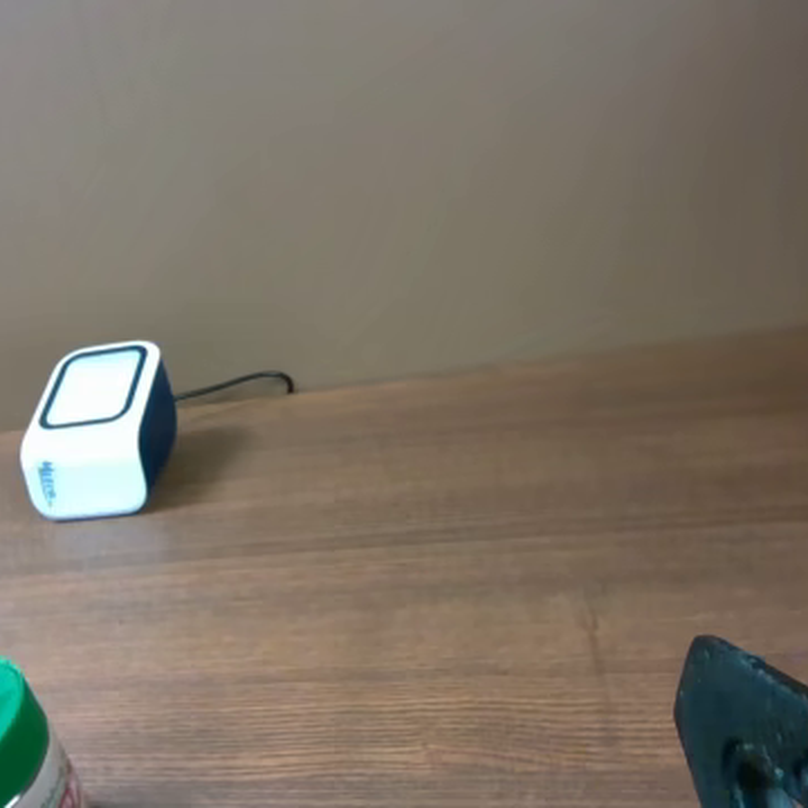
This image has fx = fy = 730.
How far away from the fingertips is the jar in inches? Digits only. 7.4
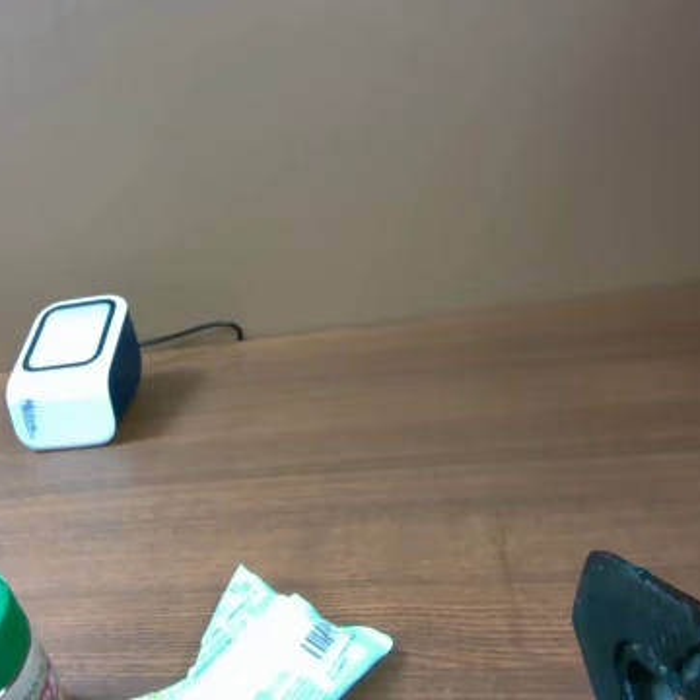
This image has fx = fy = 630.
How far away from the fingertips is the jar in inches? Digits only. 7.4
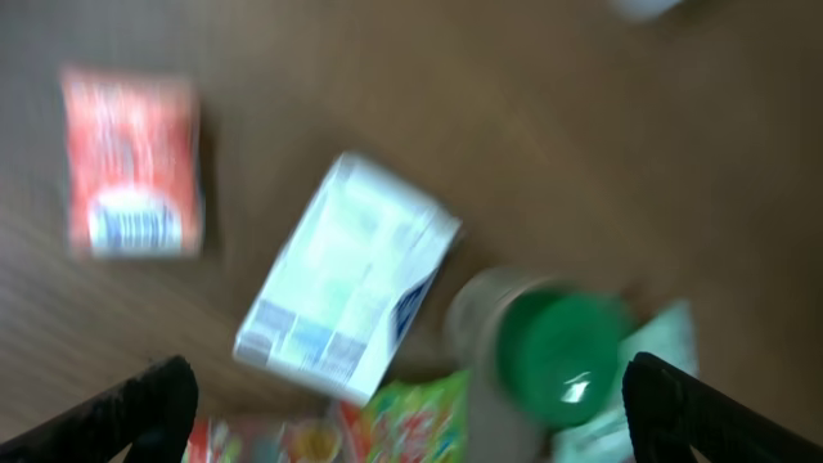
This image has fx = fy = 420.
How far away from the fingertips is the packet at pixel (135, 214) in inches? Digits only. 5.7
